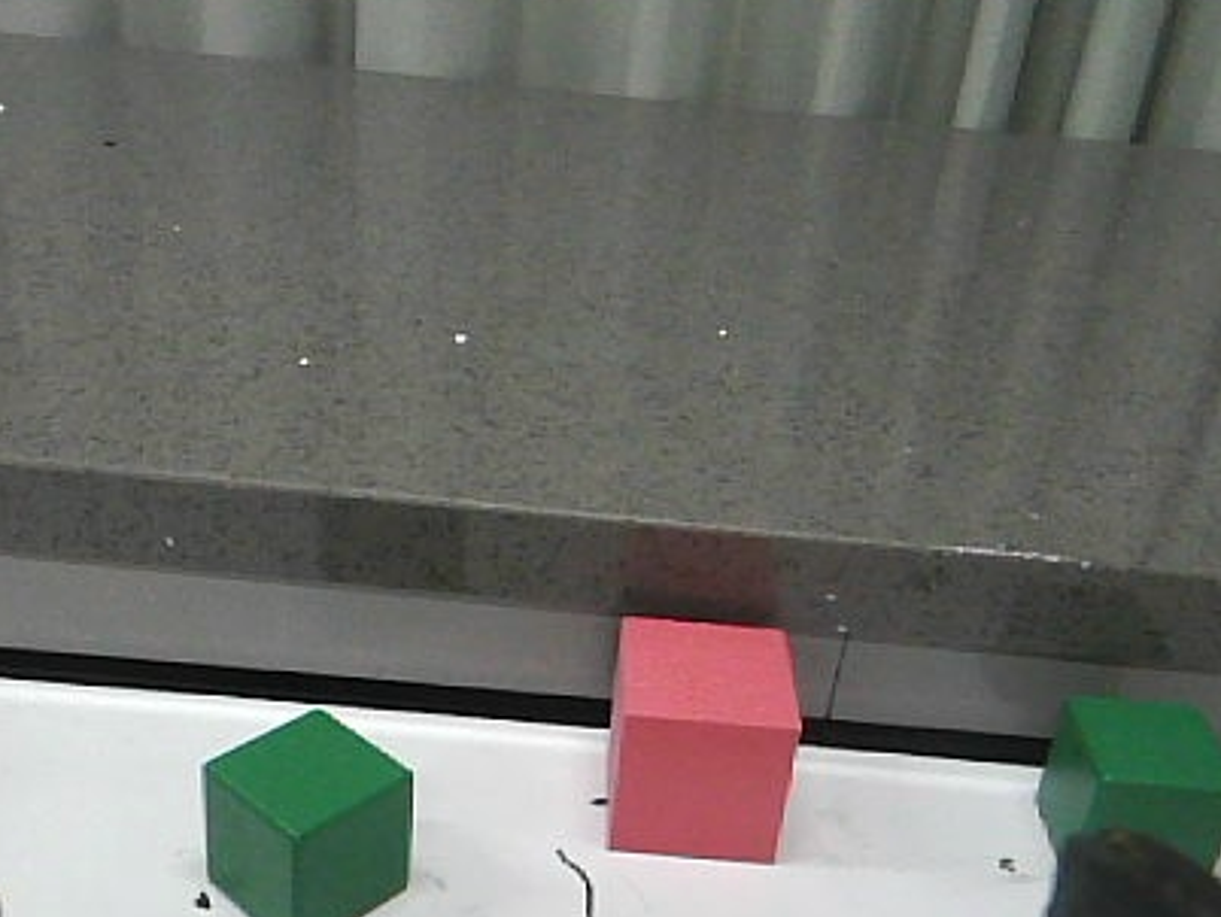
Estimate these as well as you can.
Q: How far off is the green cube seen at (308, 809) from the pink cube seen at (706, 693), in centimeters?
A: Around 14cm.
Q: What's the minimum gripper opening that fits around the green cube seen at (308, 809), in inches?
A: I'd put it at 3in.
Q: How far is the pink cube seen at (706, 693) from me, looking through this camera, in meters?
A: Roughly 0.50m.
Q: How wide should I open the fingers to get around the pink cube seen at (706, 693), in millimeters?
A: Roughly 61mm.
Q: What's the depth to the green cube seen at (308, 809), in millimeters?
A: Close to 452mm.
